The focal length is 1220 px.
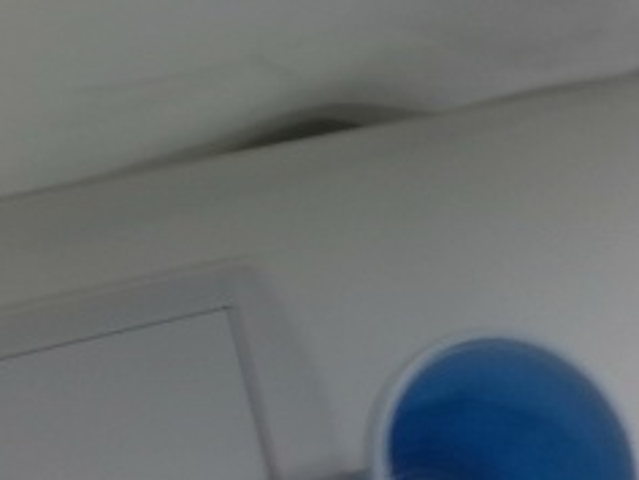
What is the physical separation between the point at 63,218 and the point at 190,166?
0.048m

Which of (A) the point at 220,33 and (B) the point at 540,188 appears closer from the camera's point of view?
(A) the point at 220,33

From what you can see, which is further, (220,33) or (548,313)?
(548,313)

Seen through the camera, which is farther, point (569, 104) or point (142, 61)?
point (569, 104)

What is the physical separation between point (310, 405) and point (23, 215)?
11.4cm

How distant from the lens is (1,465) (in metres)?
0.374

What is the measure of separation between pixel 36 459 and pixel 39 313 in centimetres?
4.8

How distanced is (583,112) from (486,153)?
1.58 inches

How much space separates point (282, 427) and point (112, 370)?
57mm

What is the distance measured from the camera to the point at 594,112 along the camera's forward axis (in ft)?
1.472

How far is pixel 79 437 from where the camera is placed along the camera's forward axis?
1.250 ft

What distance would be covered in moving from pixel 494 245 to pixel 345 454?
0.091 meters

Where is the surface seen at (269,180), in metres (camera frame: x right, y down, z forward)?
(-0.018, -0.021, 0.430)

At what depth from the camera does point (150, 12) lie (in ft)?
1.068

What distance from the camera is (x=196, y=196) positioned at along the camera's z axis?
0.422 metres

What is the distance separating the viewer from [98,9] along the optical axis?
12.33 inches

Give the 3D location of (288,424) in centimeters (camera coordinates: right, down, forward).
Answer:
(-1.0, 5.9, 39.7)

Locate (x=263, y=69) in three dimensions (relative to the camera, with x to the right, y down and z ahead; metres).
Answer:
(-0.018, -0.055, 0.393)

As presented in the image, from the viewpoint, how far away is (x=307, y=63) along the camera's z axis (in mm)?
401

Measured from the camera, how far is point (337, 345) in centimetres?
41.0

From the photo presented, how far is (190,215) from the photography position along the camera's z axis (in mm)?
419
